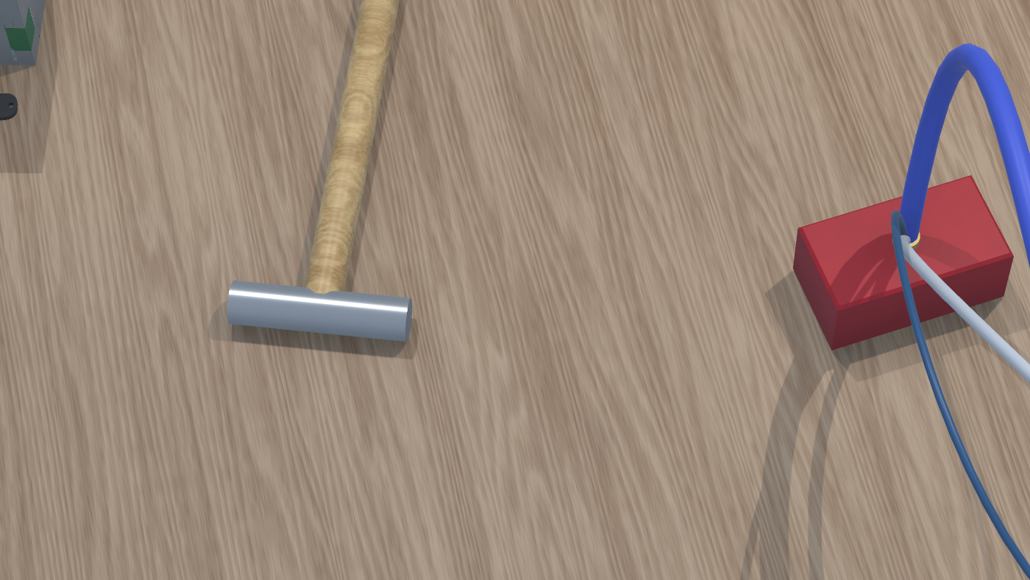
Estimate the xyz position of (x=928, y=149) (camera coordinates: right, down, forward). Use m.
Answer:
(0.240, -0.081, 1.582)

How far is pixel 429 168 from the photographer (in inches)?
68.46

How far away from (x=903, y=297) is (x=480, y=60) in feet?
1.094

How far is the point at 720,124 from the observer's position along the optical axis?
1.752 metres

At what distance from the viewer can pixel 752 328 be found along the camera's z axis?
1.672m

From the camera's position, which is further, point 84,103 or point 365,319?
point 84,103

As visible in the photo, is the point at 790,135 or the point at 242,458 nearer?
the point at 242,458

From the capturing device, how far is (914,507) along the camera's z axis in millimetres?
1605

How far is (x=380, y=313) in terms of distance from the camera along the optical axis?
1.653 meters

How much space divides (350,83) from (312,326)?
0.178 metres

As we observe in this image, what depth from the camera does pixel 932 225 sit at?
164.9 cm

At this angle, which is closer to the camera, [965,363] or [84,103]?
[965,363]

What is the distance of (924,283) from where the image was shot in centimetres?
162.9

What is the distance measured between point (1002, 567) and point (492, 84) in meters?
0.460

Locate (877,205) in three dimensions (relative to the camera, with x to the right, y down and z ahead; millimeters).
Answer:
(220, -51, 1657)

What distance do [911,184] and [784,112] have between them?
17.0 centimetres

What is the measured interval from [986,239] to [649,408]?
0.746 feet

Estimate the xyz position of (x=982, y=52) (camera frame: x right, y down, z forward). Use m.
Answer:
(0.248, -0.126, 1.447)

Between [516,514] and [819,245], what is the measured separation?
245 mm

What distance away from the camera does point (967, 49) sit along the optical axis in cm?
146.2

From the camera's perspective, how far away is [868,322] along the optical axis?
64.78 inches
